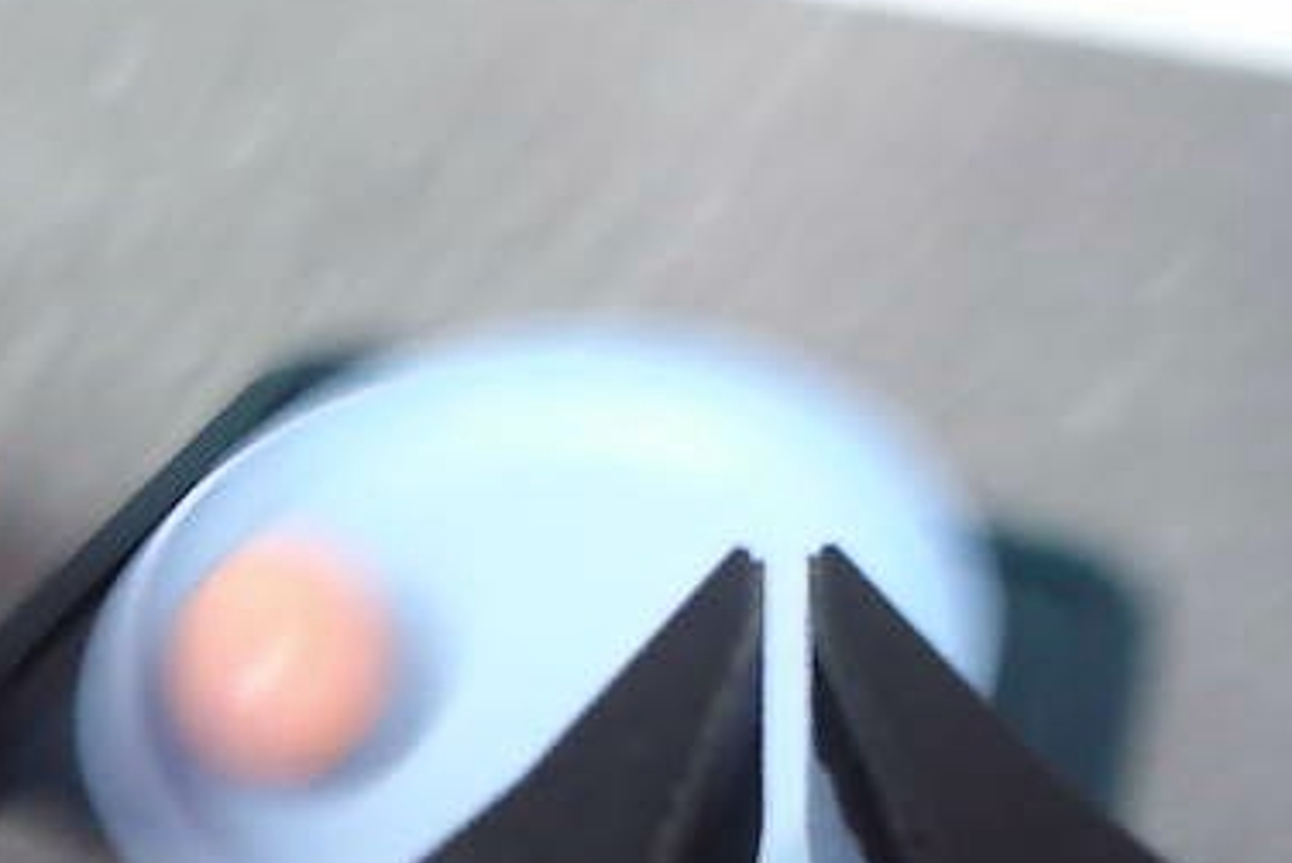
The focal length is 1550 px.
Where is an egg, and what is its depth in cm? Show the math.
Location: (280, 668)
Opposite edges: (280, 534), (280, 782)
Size in the image = 782 - 534 = 248 px
True size ≈ 5.1 cm
Distance from the camera = focal length × true size / size in the image = 1550 × 5.1 / 248 = 31.9 cm
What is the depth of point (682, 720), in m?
0.092
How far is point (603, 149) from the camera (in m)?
0.587
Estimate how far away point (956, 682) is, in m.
0.099
